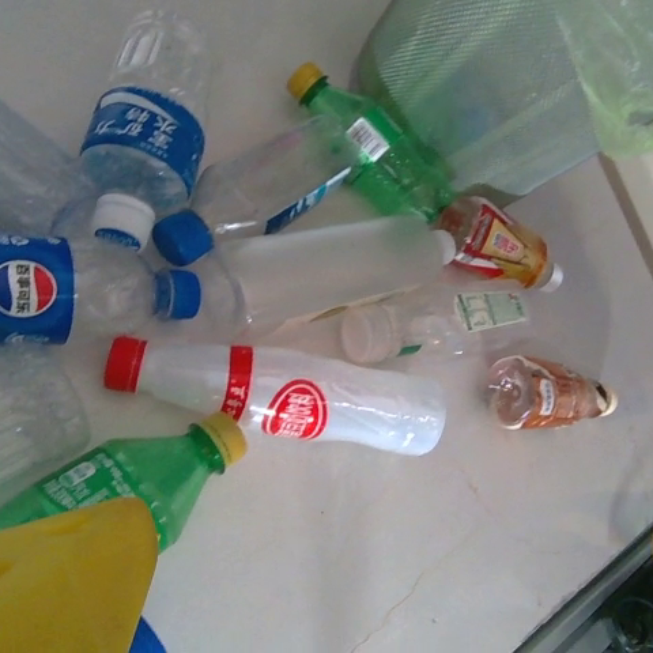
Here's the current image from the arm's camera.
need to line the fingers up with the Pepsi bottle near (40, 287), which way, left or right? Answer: Confirmed: left.
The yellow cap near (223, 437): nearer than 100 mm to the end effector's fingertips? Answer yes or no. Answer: No.
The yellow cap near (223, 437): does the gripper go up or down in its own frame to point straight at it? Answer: It's down in the gripper's frame.
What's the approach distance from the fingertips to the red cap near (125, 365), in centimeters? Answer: Roughly 17.9 cm ahead of the tips.
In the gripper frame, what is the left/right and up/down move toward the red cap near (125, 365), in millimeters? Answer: Move 148 mm to the left and 72 mm down.
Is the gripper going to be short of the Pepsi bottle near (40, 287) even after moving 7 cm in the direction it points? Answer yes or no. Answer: Yes.
